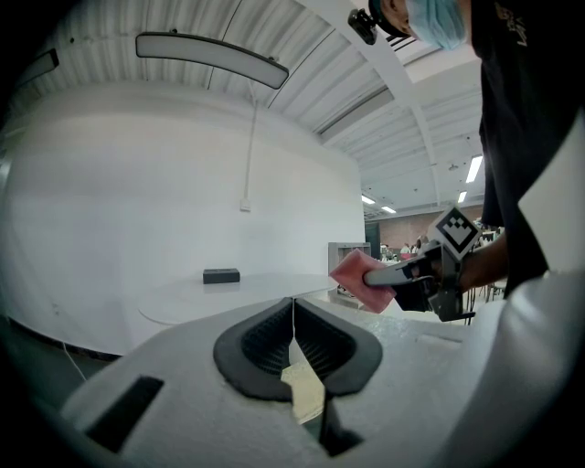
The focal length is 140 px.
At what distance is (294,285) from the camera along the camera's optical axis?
2.857 feet

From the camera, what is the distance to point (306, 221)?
148.4 centimetres

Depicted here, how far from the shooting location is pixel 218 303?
1.775 feet

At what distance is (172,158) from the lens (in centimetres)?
79.6

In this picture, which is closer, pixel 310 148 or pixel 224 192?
pixel 224 192

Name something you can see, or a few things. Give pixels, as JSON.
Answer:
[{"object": "long strip light", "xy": [213, 58]}, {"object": "ribbed ceiling", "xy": [184, 19]}]

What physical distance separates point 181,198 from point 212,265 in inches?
21.71

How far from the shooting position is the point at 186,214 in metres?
0.86

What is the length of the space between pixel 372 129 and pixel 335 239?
5.719ft

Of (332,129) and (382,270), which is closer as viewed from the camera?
(382,270)

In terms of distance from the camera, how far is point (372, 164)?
2.49 meters

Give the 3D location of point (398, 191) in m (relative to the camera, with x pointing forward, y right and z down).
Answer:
(3.549, 3.312, -1.263)

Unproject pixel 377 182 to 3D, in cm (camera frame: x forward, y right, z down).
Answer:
(319.8, 225.3, -132.4)

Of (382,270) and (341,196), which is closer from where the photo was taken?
(382,270)

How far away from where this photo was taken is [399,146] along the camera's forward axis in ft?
5.90

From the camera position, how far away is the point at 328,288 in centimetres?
81.0

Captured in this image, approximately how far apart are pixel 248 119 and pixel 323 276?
1.73 metres

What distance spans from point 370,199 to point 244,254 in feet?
11.82
